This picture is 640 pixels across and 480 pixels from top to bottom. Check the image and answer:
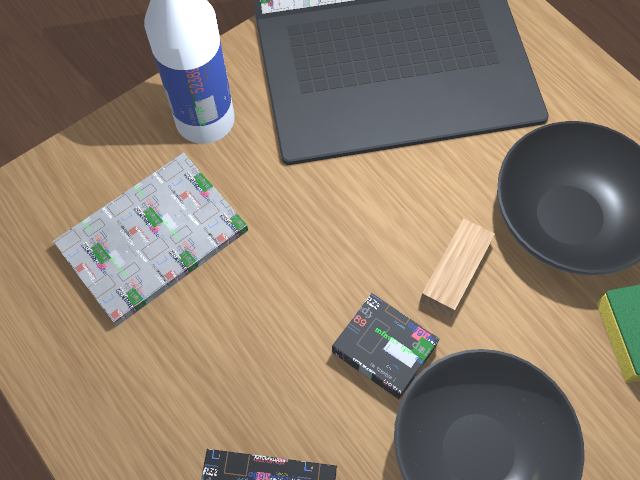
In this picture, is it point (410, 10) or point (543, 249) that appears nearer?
point (543, 249)

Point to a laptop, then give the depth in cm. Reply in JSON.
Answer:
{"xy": [392, 73], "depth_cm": 99.8}

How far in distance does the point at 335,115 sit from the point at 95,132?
306mm

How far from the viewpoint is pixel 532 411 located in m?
0.809

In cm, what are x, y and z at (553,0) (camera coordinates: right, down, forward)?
(58.7, -60.2, 193.1)

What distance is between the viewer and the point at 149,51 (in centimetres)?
187.3

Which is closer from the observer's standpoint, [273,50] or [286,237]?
[286,237]

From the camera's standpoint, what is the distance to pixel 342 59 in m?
1.008

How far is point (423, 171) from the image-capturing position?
0.951 m

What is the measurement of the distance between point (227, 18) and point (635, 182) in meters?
1.267

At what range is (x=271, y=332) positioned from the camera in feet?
2.839

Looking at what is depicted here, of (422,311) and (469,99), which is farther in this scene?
(469,99)

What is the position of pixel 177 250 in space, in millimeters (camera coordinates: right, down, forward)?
(-165, 12, 890)

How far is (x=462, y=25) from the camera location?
103.0 centimetres

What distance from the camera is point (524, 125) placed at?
3.183 feet

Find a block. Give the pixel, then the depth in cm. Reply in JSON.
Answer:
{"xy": [457, 268], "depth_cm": 86.7}

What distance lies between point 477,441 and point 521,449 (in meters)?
0.046

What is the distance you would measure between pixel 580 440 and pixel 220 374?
380mm

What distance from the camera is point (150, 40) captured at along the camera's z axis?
32.02 inches
